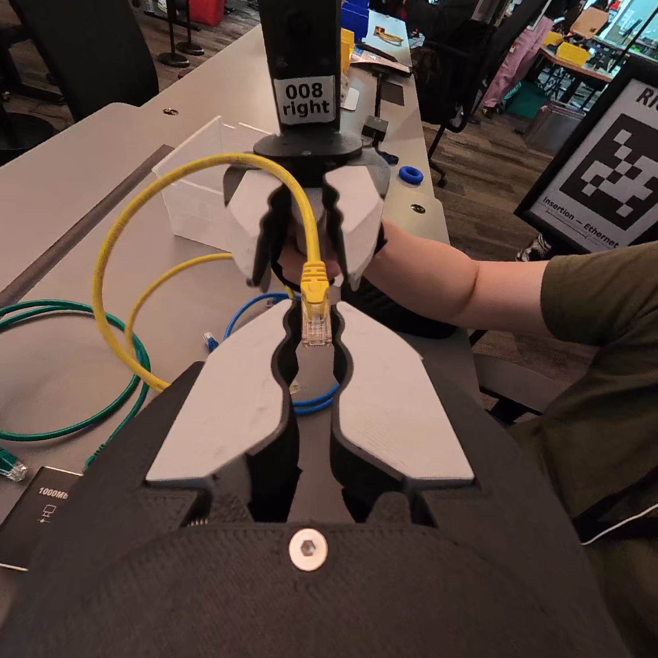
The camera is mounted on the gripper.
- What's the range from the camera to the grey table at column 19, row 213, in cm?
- 42.2 cm
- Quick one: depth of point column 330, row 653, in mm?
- 41 mm
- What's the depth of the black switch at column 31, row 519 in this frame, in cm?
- 22.6 cm
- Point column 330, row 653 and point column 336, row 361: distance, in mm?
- 73 mm
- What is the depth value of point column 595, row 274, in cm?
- 35.8 cm
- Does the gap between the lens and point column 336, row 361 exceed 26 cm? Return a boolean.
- false
